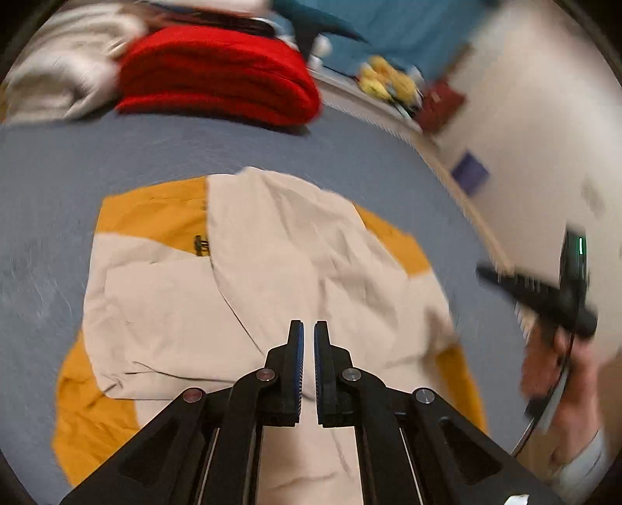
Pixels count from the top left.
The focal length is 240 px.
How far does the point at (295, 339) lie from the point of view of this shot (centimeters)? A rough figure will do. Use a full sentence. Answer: The estimated depth of the point at (295, 339) from the camera is 10 cm.
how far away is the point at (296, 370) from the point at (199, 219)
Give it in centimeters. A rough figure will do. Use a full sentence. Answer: Going straight from the point at (199, 219) to the point at (296, 370) covers 28 cm.
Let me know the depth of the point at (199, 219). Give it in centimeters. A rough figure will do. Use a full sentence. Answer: The distance from the camera to the point at (199, 219) is 30 cm.
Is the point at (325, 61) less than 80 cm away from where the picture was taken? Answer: no
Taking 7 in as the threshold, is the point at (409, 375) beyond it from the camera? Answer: yes
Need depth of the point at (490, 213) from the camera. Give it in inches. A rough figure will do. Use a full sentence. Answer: The point at (490, 213) appears at a camera distance of 44 in.
